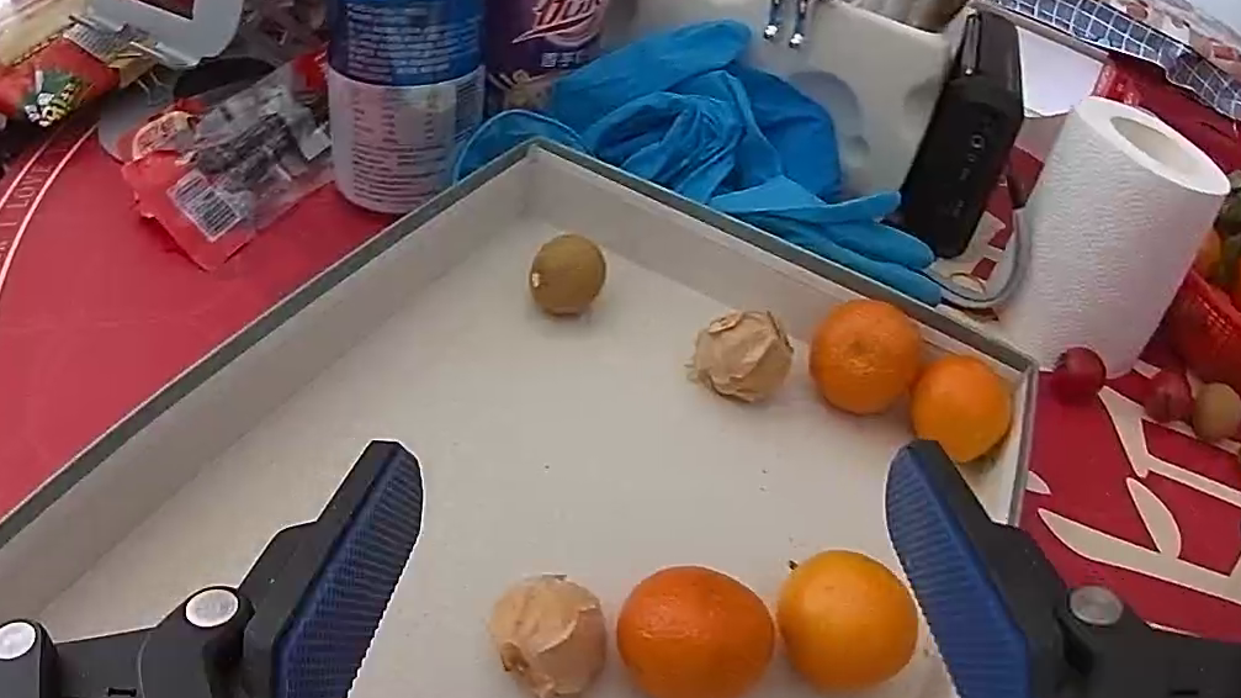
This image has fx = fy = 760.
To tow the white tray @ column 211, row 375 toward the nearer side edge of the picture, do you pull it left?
yes
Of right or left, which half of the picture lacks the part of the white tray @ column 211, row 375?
right
